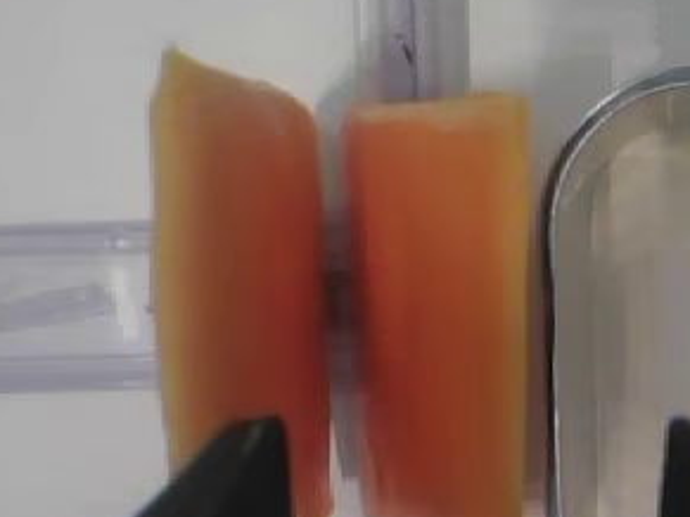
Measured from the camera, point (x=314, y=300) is 21.3 cm away.
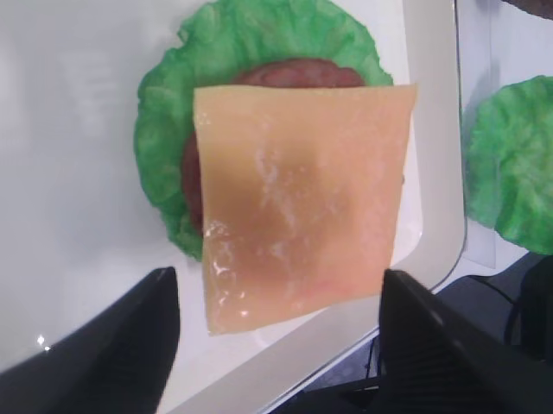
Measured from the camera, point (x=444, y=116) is 22.9 cm away.
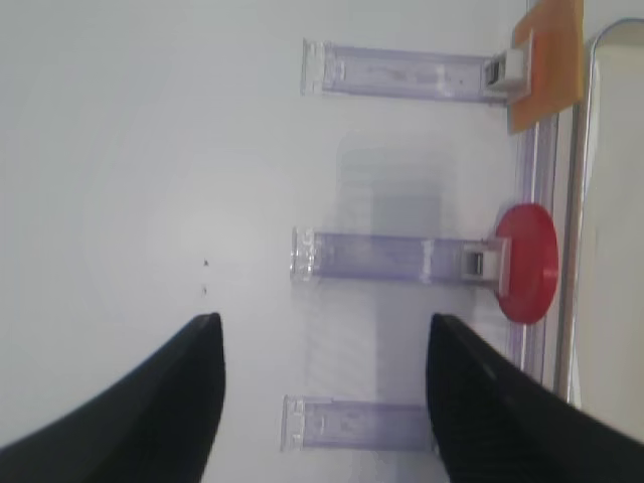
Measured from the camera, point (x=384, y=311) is 36.6 cm away.
